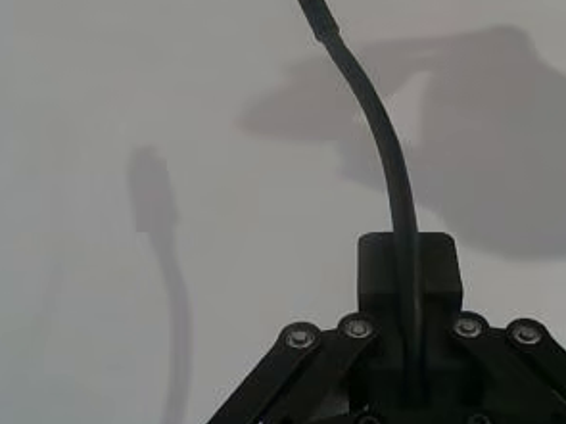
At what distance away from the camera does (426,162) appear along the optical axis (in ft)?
0.969

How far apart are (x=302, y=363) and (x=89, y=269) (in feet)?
0.535

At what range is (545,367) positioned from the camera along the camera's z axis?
13.9 cm

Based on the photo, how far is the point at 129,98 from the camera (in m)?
0.327

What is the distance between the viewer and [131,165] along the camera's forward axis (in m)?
0.309

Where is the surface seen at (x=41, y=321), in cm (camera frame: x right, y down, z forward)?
(-8.6, 3.9, 28.4)

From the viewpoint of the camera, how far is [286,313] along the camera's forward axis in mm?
269

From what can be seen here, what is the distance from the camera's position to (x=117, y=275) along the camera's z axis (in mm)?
287

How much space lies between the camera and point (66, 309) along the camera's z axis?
0.285 m

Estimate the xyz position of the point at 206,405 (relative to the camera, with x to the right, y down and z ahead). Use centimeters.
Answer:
(-2.5, 6.5, 26.0)

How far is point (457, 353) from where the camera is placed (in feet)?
0.481

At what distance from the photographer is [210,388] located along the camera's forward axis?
0.859 feet

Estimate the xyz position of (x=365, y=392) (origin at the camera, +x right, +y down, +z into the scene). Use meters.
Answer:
(0.016, 0.035, 0.148)
